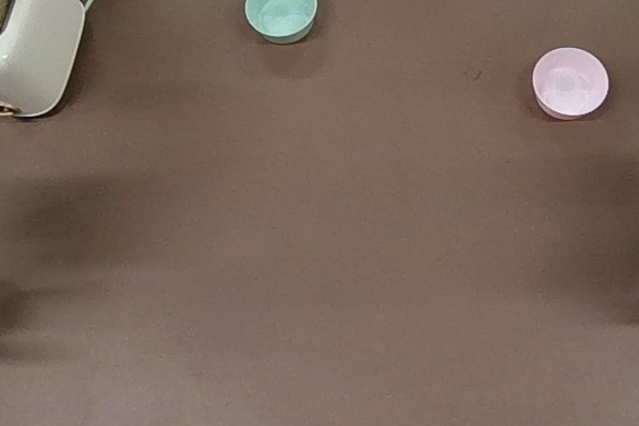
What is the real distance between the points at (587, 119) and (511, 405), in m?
0.468
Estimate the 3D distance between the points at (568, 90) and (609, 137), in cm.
10.1
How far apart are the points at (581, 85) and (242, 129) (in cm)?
56.1
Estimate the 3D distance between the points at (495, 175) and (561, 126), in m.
0.138
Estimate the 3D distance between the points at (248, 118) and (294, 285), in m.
0.294
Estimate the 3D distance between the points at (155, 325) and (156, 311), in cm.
2.1
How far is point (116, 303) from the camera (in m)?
1.080
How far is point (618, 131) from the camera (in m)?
1.168
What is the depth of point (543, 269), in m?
1.078
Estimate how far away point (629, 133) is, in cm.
115.9
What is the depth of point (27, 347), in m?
1.061
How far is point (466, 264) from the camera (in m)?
1.085
